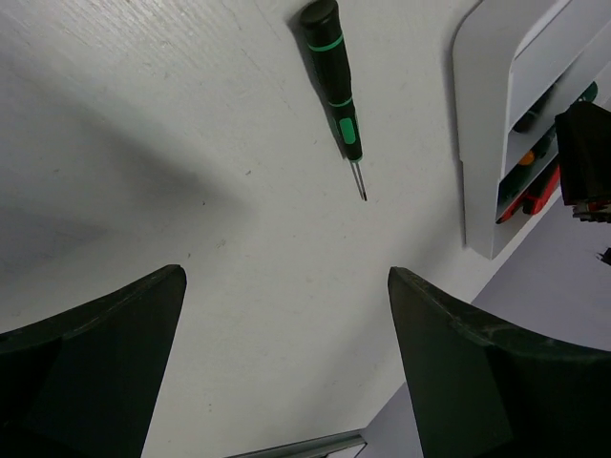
closer: point (554, 114) or point (146, 135): Point (146, 135)
depth order point (185, 135) vs point (355, 426) - farther: Point (355, 426)
3D distance between point (566, 247) and point (146, 135): 33.3 inches
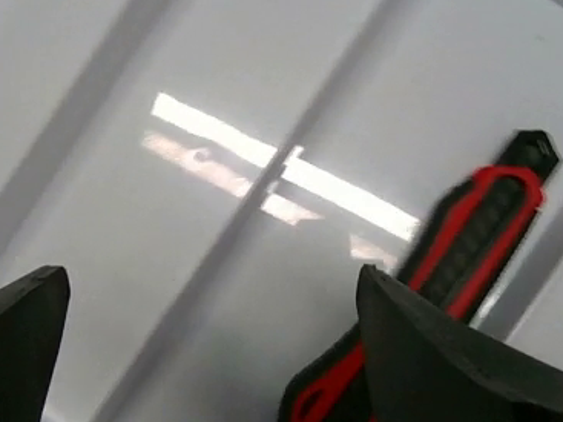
3D distance between point (548, 270) and point (523, 154): 1.9 inches
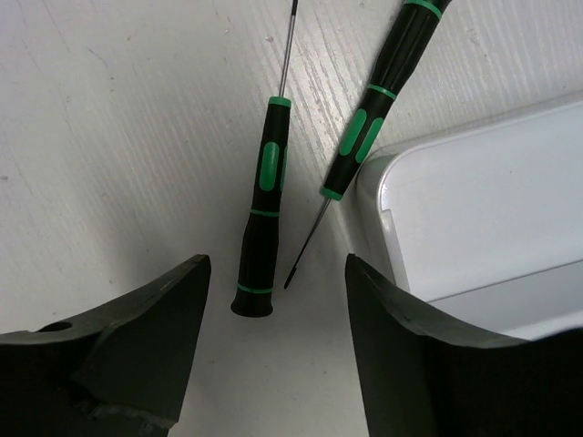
3D distance between point (465, 120) and point (200, 238): 5.3 inches
